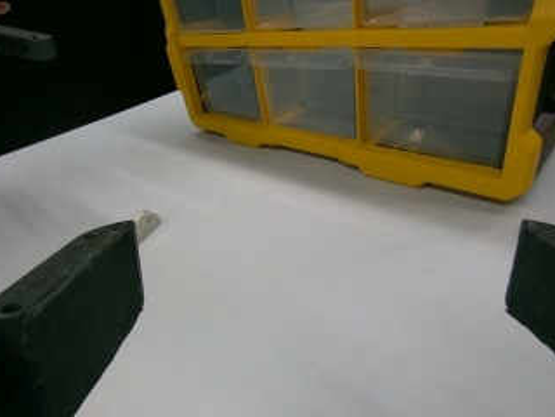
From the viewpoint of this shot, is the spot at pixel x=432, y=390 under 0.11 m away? No
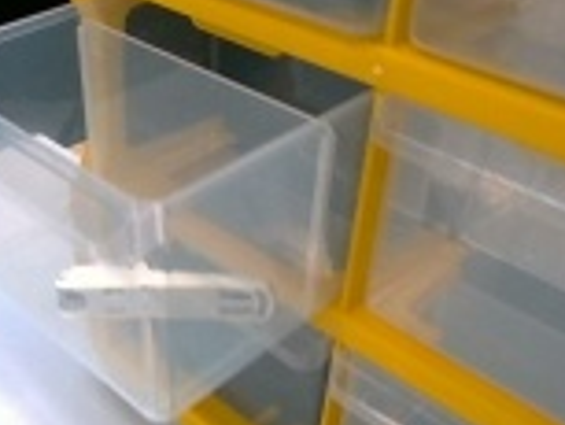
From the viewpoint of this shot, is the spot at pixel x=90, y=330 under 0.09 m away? No
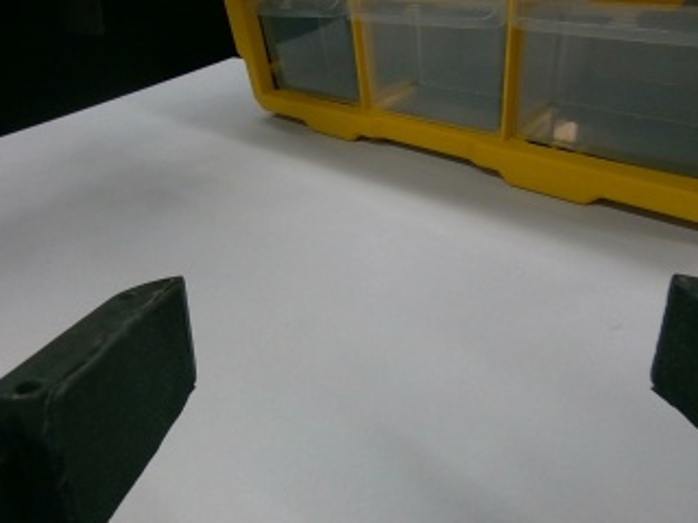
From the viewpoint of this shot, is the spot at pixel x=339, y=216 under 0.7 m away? Yes
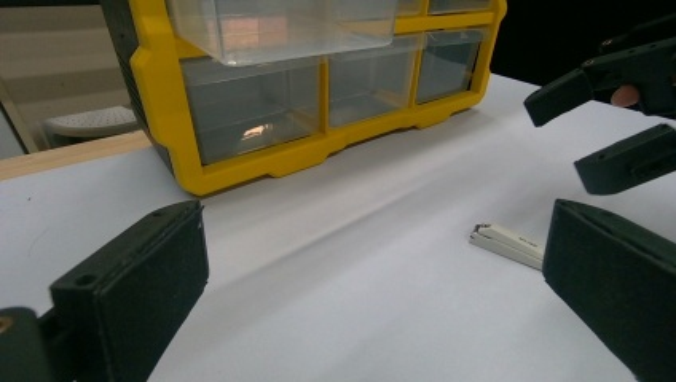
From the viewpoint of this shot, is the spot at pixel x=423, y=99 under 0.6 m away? Yes
